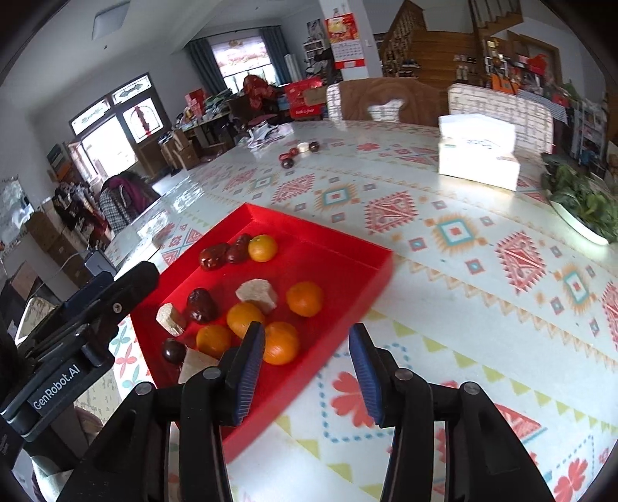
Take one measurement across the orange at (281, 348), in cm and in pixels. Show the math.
Actual size ≈ 3.5 cm
Edges: (281, 365), (283, 321)
Size in the image = √((283 − 281)² + (365 − 321)²) = 44 px
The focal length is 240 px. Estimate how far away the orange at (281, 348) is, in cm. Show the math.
Distance from the camera = focal length × actual size ÷ size in the image = 240 × 3.5 ÷ 44 = 19.1 cm
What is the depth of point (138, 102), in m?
3.045
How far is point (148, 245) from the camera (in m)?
0.386
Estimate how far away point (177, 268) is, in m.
0.294
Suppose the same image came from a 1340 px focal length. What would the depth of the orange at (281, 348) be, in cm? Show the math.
Distance from the camera = focal length × actual size ÷ size in the image = 1340 × 3.5 ÷ 44 = 106.6 cm
